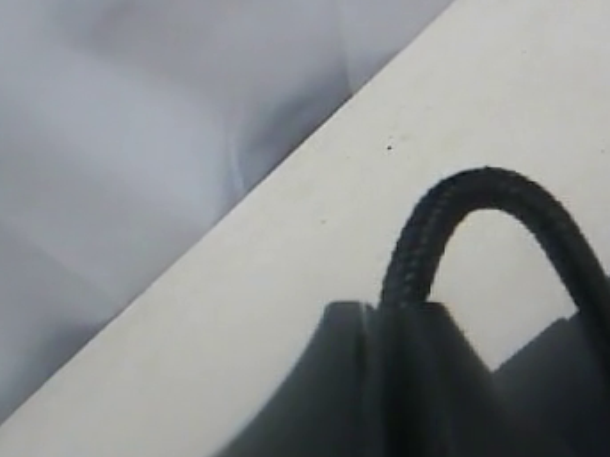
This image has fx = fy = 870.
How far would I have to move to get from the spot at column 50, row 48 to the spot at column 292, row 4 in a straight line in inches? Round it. About 4 inches
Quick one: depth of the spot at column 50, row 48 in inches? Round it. About 14 inches
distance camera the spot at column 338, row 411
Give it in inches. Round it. About 4 inches
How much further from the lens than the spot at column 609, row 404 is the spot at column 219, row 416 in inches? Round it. About 6 inches
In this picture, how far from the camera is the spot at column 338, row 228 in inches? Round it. About 15 inches
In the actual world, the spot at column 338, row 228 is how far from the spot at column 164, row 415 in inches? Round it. About 4 inches
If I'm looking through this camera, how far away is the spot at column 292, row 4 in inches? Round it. About 15 inches
